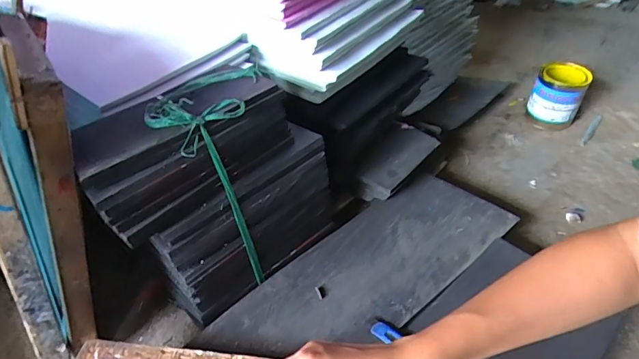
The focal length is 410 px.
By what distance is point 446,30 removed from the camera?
104.9 cm

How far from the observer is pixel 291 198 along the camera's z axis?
65.4 centimetres

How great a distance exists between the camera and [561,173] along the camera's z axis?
0.909 meters

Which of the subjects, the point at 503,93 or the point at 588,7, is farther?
the point at 588,7

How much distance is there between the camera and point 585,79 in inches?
40.01

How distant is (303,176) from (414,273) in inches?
9.31

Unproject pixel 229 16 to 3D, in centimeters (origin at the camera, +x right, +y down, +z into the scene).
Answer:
(-17.3, -31.2, 78.6)

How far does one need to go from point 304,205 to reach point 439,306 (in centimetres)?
26.1

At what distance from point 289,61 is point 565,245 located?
53.9cm

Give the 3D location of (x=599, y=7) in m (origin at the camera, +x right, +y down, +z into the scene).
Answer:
(1.182, -0.724, 1.737)

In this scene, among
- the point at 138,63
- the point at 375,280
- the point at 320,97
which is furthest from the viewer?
the point at 138,63

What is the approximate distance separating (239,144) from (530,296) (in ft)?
1.336

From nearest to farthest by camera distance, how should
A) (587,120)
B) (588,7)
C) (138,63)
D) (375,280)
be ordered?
(375,280) → (138,63) → (587,120) → (588,7)

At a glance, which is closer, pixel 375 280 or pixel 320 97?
pixel 375 280

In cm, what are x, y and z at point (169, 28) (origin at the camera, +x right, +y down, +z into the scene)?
(-33.4, -33.7, 91.9)

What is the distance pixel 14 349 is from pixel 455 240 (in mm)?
772

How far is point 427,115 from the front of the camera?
100.2 cm

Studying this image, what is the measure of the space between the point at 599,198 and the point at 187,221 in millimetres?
789

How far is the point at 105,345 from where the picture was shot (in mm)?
568

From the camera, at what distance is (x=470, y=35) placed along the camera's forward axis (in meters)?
1.155

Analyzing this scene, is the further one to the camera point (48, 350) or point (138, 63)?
point (138, 63)

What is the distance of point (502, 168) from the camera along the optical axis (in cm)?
92.5

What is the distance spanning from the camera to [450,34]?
106.4cm
